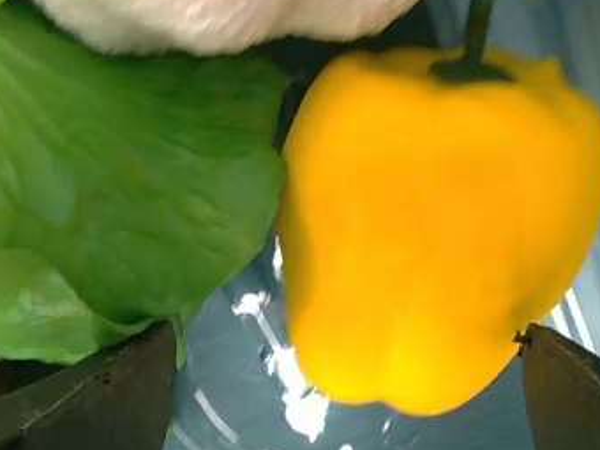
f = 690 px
Operator: Sideways adjustment for the yellow fruit at (445, 198), in metres?
Robot: Roughly 0.02 meters to the right.
